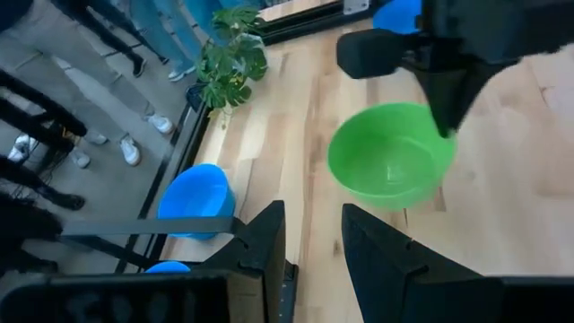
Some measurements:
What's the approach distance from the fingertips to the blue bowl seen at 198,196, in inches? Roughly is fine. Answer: ~13 inches.
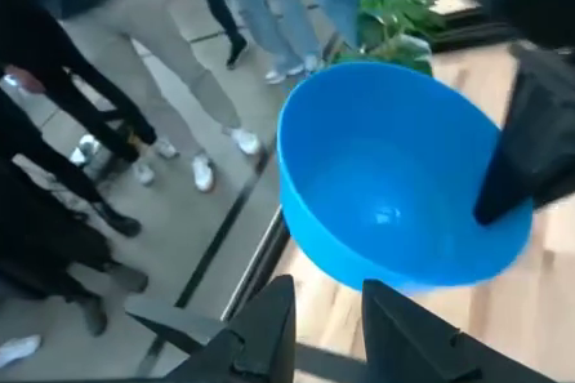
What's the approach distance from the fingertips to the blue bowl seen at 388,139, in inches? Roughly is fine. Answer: ~5 inches.
